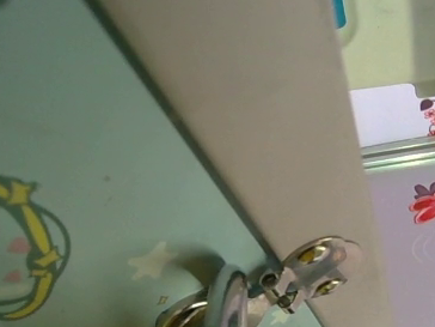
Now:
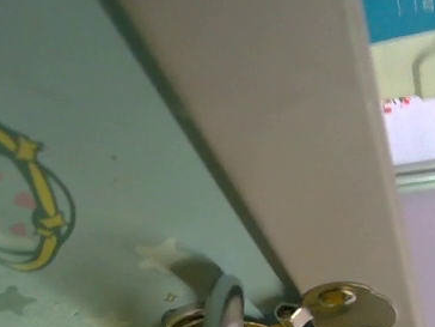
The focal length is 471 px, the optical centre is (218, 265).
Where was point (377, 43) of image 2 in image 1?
hidden
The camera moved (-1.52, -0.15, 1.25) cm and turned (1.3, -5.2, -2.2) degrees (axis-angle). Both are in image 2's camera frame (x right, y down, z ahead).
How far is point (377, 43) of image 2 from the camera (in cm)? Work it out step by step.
Same point in image 1: hidden, so can't triangulate
Depth by eye ≈ 21.7 cm
